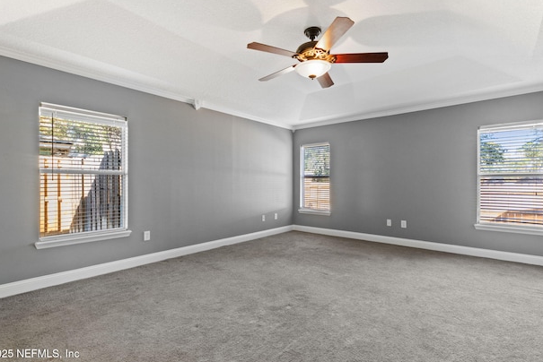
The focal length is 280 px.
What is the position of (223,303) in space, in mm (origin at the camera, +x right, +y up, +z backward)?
(-459, -1176, -2708)

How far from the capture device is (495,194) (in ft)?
14.2

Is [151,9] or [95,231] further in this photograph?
[95,231]

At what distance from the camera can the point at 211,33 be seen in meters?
2.96

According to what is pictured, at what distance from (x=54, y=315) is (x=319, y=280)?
8.56ft

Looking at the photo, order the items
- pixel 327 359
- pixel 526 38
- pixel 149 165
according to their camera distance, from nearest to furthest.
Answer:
pixel 327 359 < pixel 526 38 < pixel 149 165

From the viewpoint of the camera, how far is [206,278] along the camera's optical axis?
11.1 feet

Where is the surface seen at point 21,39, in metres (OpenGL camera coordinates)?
(-2.43, 1.38, -2.70)

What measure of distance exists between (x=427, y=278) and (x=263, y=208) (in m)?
3.30

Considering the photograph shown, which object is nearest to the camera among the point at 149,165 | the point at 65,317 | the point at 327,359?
the point at 327,359

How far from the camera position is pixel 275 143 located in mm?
6268

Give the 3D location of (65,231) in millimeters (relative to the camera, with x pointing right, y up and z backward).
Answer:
(-2428, -598, -3297)

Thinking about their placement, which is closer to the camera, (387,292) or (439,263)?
(387,292)

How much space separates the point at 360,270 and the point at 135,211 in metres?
3.15

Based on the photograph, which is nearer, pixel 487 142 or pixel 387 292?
pixel 387 292

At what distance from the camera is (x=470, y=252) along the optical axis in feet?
14.8

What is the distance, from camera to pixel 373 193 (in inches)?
219

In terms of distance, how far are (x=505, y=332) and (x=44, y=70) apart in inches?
199

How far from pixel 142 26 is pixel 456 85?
4.20m

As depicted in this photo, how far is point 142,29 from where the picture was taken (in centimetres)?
282

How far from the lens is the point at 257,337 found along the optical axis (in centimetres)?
213

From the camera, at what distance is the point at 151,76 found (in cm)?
364

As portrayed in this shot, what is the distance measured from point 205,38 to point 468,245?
487 cm
